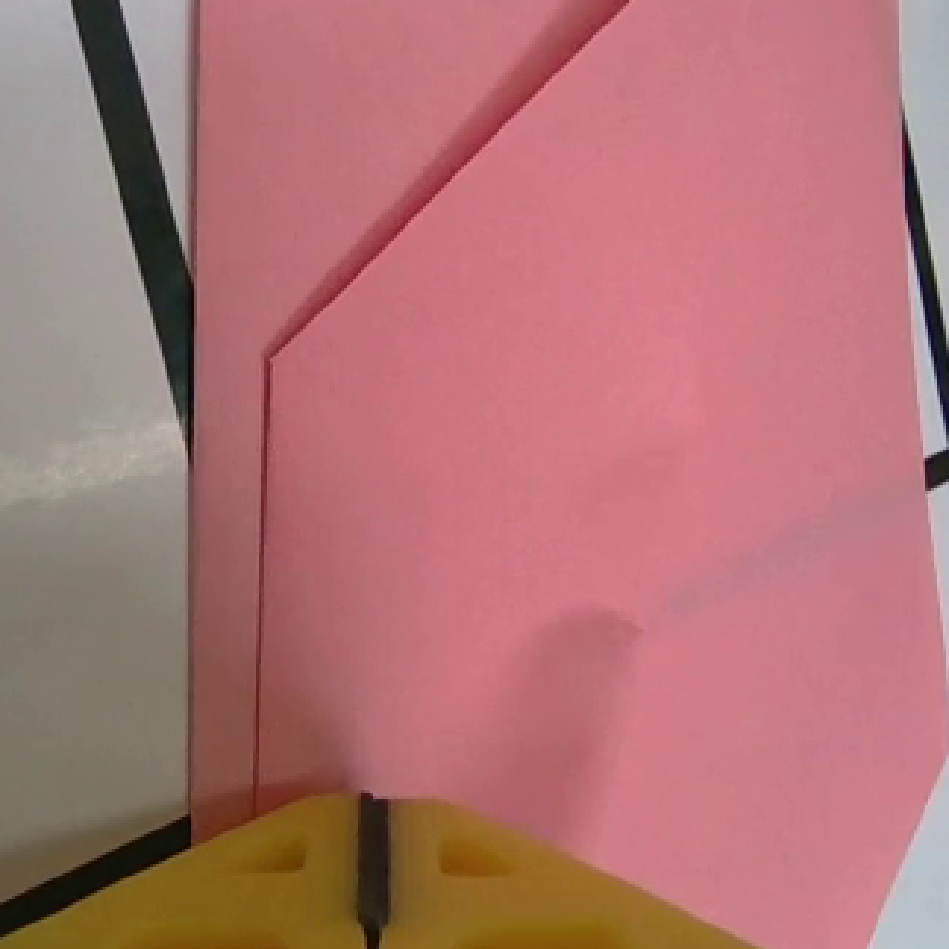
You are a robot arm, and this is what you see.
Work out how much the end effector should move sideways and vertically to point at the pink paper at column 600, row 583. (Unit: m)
Right: 0.022 m and up: 0.009 m.

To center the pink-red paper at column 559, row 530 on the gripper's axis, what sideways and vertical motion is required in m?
Right: 0.018 m and up: 0.015 m.

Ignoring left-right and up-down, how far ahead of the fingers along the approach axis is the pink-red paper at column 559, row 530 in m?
0.027 m.

